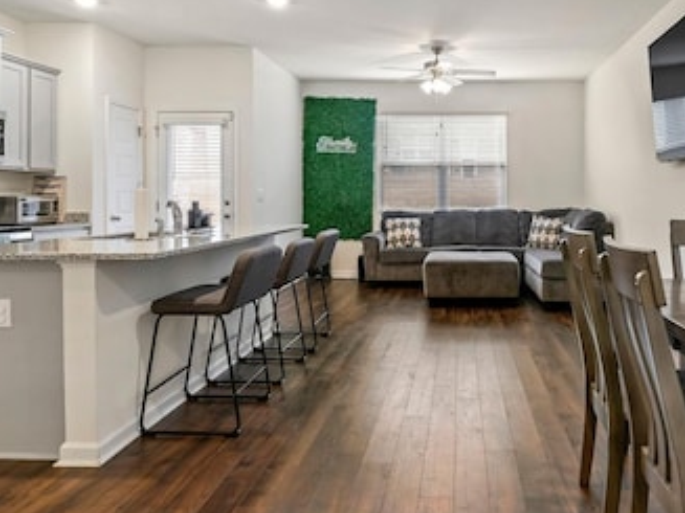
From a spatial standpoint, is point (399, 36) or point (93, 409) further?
point (399, 36)

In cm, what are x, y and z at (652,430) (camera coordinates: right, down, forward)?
(77, 43, 147)

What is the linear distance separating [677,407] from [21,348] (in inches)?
106

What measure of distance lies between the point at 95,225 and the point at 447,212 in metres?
3.89

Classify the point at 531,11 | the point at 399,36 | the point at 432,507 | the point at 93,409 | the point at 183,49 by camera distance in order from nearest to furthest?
1. the point at 432,507
2. the point at 93,409
3. the point at 531,11
4. the point at 399,36
5. the point at 183,49

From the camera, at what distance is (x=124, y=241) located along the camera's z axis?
3.51 metres

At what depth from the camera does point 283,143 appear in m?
7.61

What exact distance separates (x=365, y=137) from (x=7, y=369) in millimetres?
5796

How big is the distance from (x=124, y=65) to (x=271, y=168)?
5.82ft

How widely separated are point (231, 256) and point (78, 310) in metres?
1.58

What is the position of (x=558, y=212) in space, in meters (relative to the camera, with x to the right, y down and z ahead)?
(2.63, -0.53, 7.19)

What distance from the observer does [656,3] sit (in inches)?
172

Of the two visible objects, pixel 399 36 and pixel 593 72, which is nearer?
pixel 399 36

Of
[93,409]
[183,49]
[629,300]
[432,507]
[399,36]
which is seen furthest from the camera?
[183,49]

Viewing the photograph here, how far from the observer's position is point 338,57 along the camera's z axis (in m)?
6.76

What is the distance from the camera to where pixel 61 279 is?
2919mm

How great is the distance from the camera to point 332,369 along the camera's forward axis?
4192 millimetres

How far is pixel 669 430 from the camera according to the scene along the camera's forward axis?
130 centimetres

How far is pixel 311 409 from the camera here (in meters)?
3.46

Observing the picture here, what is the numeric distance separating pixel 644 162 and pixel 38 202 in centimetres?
511

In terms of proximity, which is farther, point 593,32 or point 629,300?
point 593,32

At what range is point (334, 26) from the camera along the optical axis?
5.49m

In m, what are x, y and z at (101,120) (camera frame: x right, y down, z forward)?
(-2.17, -1.29, 6.14)
